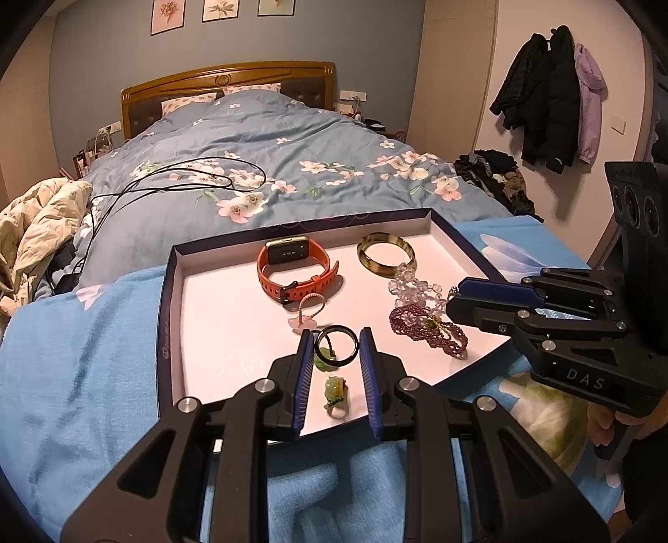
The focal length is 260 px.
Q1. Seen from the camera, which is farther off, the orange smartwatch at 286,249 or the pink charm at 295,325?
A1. the orange smartwatch

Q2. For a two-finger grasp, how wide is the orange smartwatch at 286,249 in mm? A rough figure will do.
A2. 67 mm

